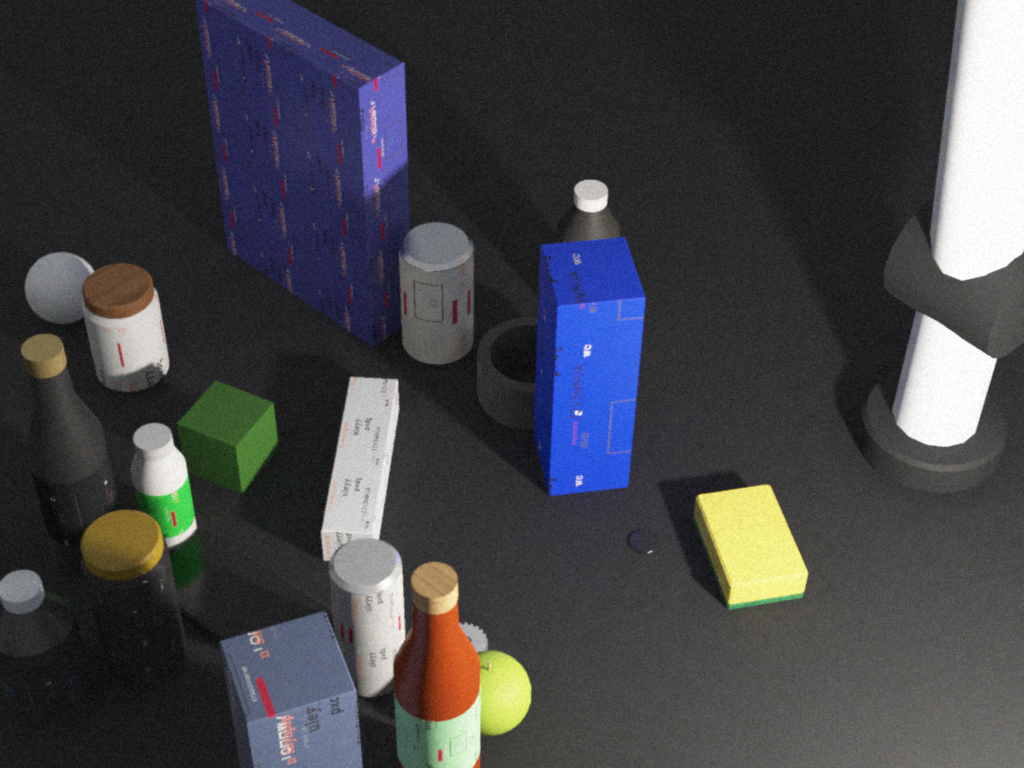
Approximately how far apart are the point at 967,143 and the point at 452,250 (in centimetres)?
47.4

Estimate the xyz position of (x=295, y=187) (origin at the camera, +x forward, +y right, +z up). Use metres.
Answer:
(1.560, -0.195, 0.177)

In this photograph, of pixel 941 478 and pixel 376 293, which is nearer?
pixel 941 478

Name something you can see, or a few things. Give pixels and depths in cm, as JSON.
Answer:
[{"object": "block", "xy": [228, 436], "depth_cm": 145.0}, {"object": "can", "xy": [368, 611], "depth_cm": 125.6}]

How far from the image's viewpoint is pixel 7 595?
1.23m

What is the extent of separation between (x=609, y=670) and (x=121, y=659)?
1.231 feet

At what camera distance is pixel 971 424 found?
4.860 feet

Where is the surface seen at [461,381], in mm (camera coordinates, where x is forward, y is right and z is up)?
(1585, -46, 2)

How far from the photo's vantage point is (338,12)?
2.02 metres

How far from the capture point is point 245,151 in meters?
1.59

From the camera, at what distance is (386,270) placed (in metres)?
1.57

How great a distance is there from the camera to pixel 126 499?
1.48m

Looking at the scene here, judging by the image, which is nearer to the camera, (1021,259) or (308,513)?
(1021,259)

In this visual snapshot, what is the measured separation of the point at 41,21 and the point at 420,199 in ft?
1.81

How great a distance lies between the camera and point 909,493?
4.904ft

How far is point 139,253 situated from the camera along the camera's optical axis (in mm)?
1706

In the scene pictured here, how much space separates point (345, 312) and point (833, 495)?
1.570 feet
